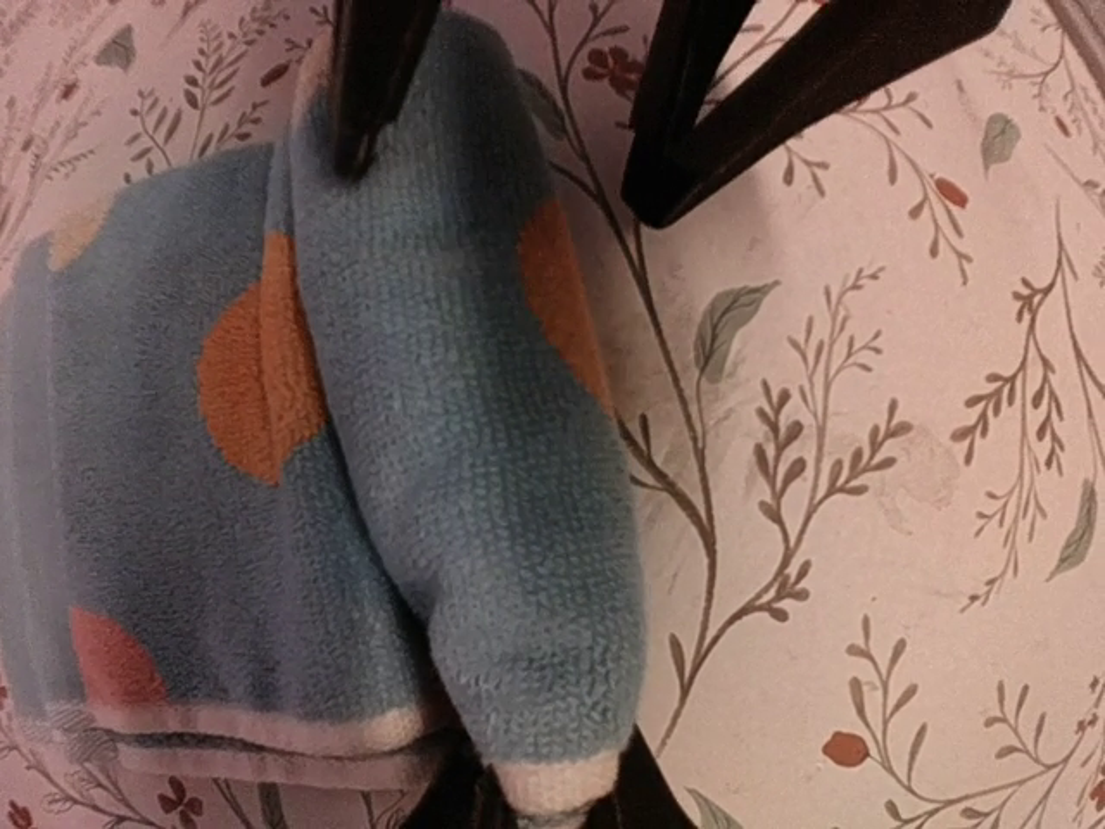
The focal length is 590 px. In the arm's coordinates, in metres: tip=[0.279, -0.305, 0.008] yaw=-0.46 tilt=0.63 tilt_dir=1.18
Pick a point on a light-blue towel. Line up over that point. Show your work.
Light-blue towel: at (449, 432)
Going straight down, the gripper lands at: (552, 688)
Error right in the picture ≈ -0.011 m
Error up in the picture ≈ 0.044 m
Picture right, in the arm's axes = (cos(yaw), sin(yaw)) = (cos(-0.46), sin(-0.46)) = (0.896, -0.444)
Picture up, in the arm's axes = (-sin(yaw), cos(yaw)) = (0.444, 0.896)
Move = error right × picture right + error up × picture up = -0.011 × (0.896, -0.444) + 0.044 × (0.444, 0.896) = (0.010, 0.044) m
New position = tip + move = (0.279, -0.305) + (0.010, 0.044) = (0.289, -0.261) m
Length of the move = √(0.010² + 0.044²) = 0.045 m
Lined up already (within 0.02 m)? 0.045 ≥ 0.02, so no
